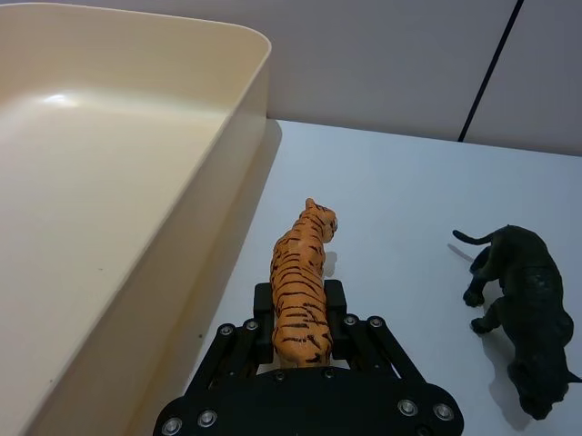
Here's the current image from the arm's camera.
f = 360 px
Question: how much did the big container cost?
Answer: can't tell from the photo

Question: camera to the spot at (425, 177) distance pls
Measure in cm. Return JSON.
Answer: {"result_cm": 28.4}

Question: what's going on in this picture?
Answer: a black gripper is at an orange striped toy tiger on a white surface, with a cream-colored bin on the left and a dark toy animal on the right.

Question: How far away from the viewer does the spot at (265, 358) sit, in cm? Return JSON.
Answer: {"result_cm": 14.7}

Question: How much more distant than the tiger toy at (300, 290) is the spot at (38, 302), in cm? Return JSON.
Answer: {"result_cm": 4.4}

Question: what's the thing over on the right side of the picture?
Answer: a black toy animal

